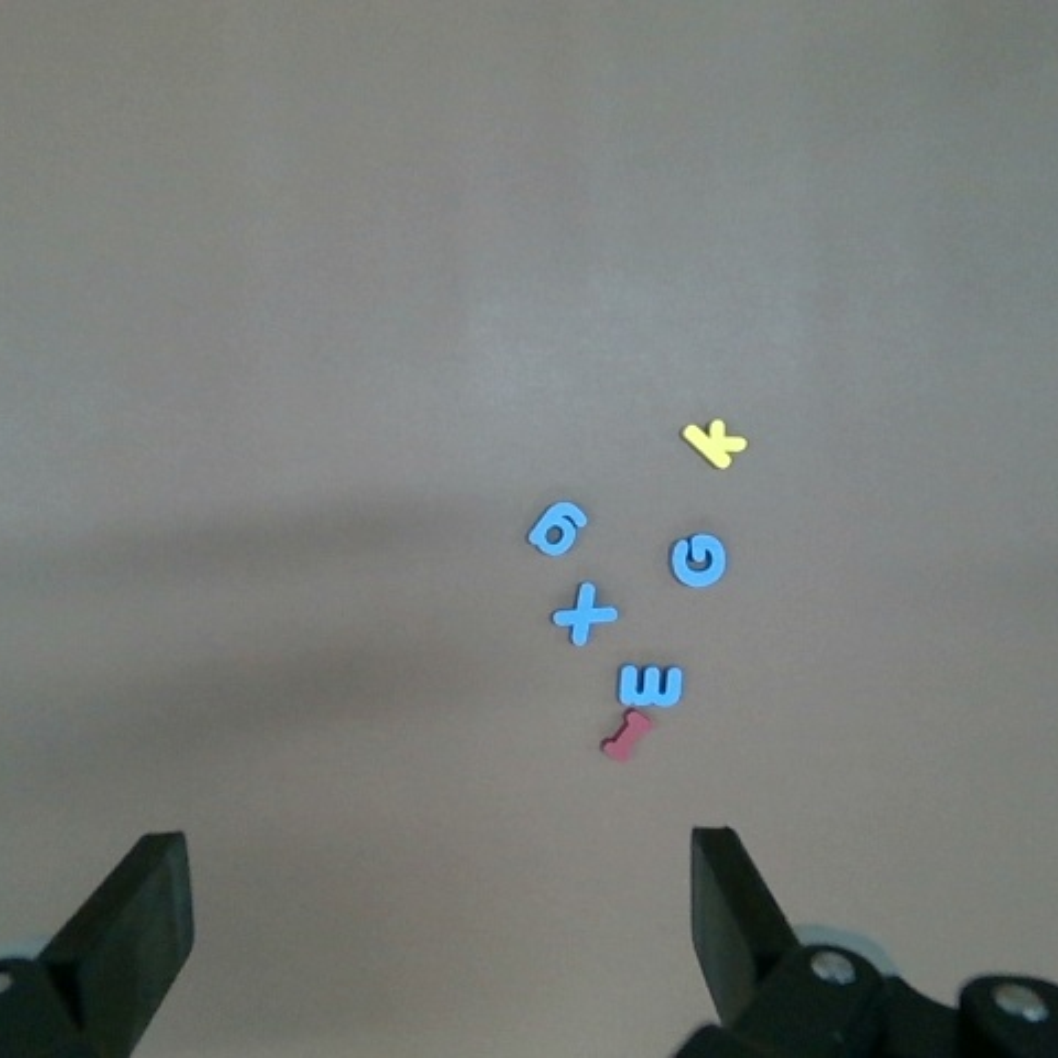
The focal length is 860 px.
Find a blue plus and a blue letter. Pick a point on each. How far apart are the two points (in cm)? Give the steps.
Blue plus: pixel (585, 616), depth ~ 51.1 cm
Blue letter: pixel (642, 688), depth ~ 51.7 cm
Difference across the image ~ 5.7 cm
Depth difference = 51.7 - 51.1 = 0.6 cm
Straight-line distance = sqrt(difference across the image**2 + depth difference**2) = sqrt(5.7**2 + 0.6**2) = 5.7 cm
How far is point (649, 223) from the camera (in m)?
0.489
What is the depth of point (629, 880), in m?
0.534
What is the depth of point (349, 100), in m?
0.476
